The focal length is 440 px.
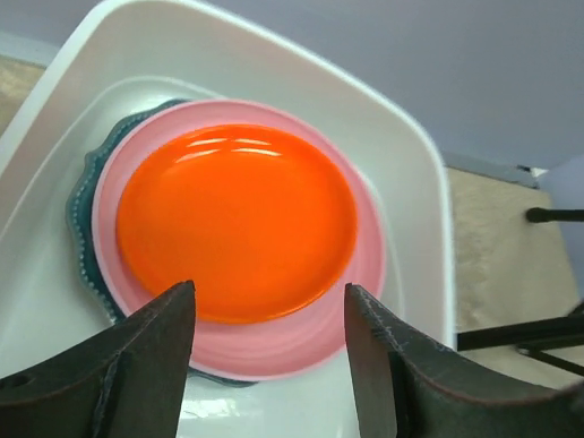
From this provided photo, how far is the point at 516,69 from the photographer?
0.407 m

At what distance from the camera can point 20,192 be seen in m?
0.235

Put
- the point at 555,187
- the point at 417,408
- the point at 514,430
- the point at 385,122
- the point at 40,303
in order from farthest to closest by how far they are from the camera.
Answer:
the point at 555,187 > the point at 385,122 > the point at 40,303 > the point at 417,408 > the point at 514,430

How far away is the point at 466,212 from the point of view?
1.527 ft

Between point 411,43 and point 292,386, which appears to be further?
point 411,43

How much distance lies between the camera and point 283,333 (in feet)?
0.926

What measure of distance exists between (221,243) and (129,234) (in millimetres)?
57

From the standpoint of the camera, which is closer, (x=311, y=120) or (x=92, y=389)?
(x=92, y=389)

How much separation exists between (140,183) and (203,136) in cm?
5.6

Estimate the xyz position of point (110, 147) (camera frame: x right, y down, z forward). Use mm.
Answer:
(-117, -46, 283)

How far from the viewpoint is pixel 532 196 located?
534 millimetres

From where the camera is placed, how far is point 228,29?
306 mm

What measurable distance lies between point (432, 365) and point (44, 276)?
24.9cm

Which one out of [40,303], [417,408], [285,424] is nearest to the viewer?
[417,408]

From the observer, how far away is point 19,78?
0.306m

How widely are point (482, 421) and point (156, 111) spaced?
30.4cm

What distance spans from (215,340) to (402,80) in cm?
29.0

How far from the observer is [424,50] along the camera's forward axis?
378mm

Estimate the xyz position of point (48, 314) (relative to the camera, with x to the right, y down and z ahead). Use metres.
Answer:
(-0.143, 0.056, 0.256)

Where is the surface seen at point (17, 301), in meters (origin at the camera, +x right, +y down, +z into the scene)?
(-0.156, 0.047, 0.248)

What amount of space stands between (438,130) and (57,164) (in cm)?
37.9

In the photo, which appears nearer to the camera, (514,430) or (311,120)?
(514,430)

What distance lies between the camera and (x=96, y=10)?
0.849ft
